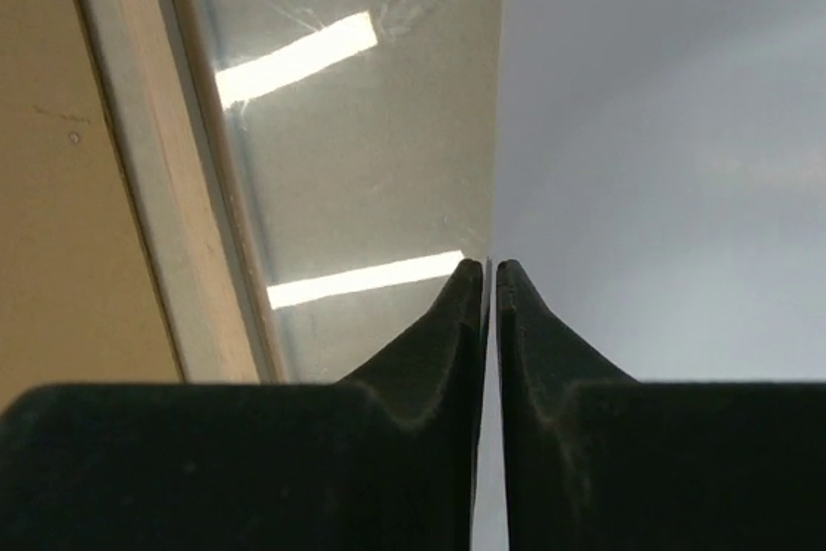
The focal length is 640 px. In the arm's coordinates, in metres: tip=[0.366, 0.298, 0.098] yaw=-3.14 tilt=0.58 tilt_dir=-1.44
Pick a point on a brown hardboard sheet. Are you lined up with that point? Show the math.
Brown hardboard sheet: at (9, 301)
Going straight down, the gripper lands at: (511, 177)
Offset right in the image ≈ -0.203 m
Offset up in the image ≈ -0.055 m
Image right, in the arm's axes = (cos(yaw), sin(yaw)) = (cos(-3.14), sin(-3.14)) = (-1.000, -0.002)
Image up, in the arm's axes = (-sin(yaw), cos(yaw)) = (0.002, -1.000)
Move = offset right × image right + offset up × image up = -0.203 × (-1.000, -0.002) + (-0.055) × (0.002, -1.000) = (0.203, 0.055) m
Goal = tip + move = (0.366, 0.298) + (0.203, 0.055) = (0.569, 0.353) m
Length of the move = √(0.203² + 0.055²) = 0.210 m
Lined up (within 0.02 m)? 0.210 ≥ 0.02, so no
